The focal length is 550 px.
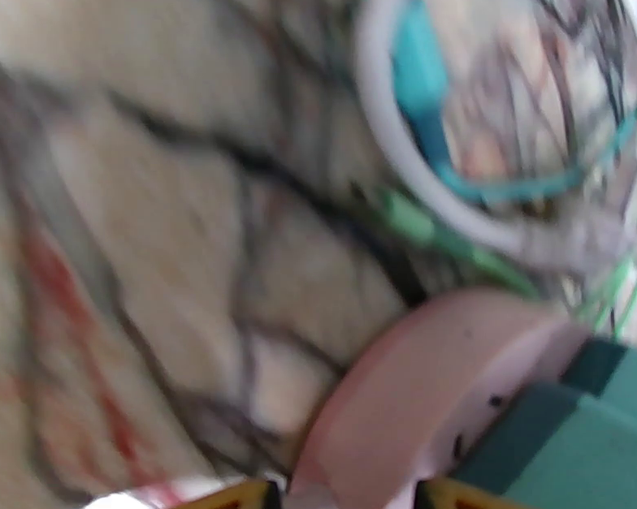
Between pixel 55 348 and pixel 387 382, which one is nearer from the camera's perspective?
pixel 55 348

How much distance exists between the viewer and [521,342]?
110 millimetres

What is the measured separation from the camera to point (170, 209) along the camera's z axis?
8.8cm

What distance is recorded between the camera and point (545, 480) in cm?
9.5

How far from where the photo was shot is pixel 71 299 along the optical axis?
81 millimetres

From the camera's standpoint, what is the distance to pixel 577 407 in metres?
0.105

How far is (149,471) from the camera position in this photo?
0.317ft

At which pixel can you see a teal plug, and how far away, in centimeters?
(609,434), 9.6 centimeters

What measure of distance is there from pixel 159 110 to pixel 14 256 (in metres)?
0.033

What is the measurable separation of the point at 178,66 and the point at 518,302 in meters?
0.092

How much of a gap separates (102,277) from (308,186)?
0.042 metres

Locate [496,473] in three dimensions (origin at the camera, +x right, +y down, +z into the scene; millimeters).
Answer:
(36, 46, 102)

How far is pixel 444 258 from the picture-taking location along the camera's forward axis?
13.1 centimetres

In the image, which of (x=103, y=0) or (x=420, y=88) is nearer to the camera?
(x=103, y=0)

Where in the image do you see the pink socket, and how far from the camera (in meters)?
(397, 402), 0.108 meters

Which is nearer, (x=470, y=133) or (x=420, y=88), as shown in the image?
(x=420, y=88)

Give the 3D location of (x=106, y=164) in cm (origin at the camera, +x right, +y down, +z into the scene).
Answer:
(-3.3, -1.4, 8.0)

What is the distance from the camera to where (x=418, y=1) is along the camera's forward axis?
0.289 feet
